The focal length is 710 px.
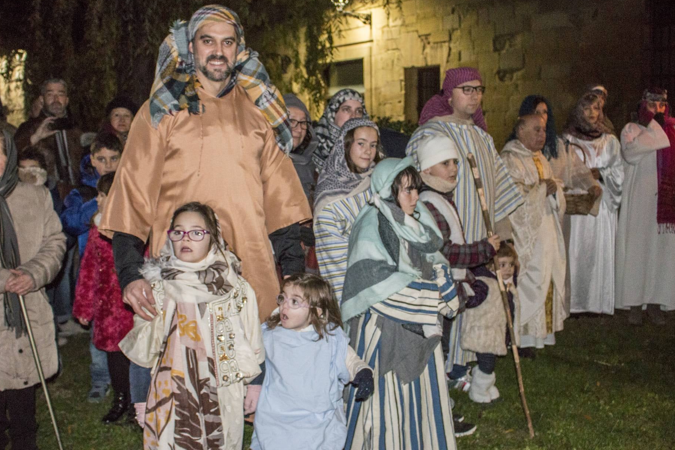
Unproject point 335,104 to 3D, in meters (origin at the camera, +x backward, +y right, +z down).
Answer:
(-5.19, -0.01, -0.88)

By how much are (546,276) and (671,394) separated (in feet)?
4.40

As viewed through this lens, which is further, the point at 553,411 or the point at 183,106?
the point at 553,411

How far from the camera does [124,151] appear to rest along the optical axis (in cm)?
323

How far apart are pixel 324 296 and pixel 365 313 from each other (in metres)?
0.38

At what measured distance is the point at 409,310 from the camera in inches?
142

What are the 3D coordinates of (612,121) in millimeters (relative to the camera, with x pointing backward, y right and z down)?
(-11585, 4472, -1681)

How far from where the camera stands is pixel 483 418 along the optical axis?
4.82m

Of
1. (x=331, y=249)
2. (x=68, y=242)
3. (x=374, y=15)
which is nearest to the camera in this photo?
(x=331, y=249)

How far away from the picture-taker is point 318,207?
14.0 ft

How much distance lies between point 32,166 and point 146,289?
2.32 meters

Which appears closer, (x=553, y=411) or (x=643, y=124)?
(x=553, y=411)

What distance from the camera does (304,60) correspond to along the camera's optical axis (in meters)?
9.14

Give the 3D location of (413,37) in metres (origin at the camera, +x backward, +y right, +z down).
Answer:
(-14.99, 1.60, -3.95)

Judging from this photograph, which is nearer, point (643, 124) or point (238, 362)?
point (238, 362)

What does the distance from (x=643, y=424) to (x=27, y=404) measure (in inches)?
151

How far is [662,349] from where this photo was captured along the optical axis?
6.32m

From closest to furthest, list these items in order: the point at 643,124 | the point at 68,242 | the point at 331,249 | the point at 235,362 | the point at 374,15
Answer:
1. the point at 235,362
2. the point at 331,249
3. the point at 68,242
4. the point at 643,124
5. the point at 374,15

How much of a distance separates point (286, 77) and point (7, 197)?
7292 mm

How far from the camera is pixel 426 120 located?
17.1 feet

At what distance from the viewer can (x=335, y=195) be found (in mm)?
4241

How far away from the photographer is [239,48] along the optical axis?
3.39m

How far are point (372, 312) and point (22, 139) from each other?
4310mm
